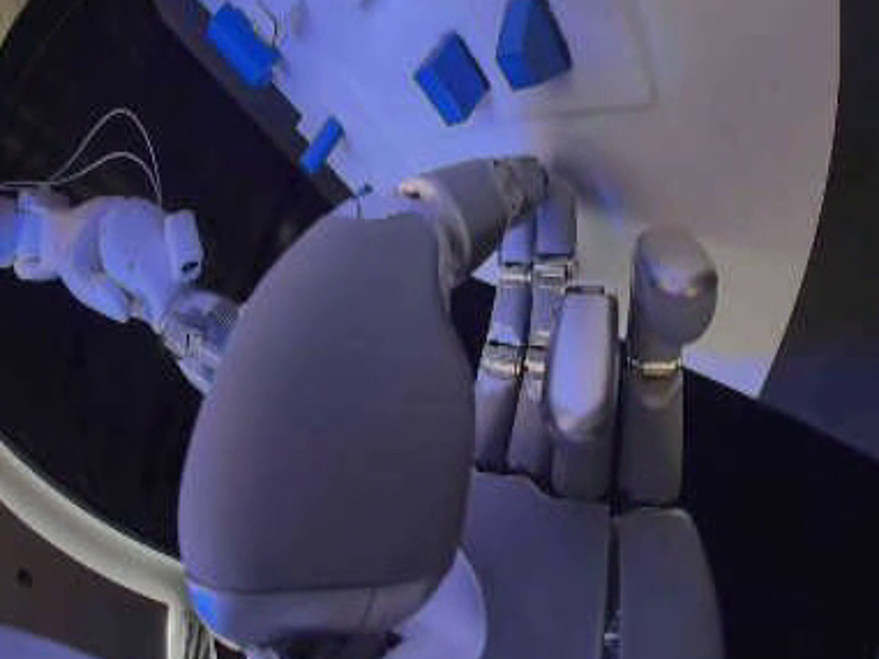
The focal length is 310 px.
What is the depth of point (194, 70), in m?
0.49
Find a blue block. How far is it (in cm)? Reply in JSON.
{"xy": [531, 47], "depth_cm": 6.8}
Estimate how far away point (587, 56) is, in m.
0.07
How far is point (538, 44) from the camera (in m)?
0.07
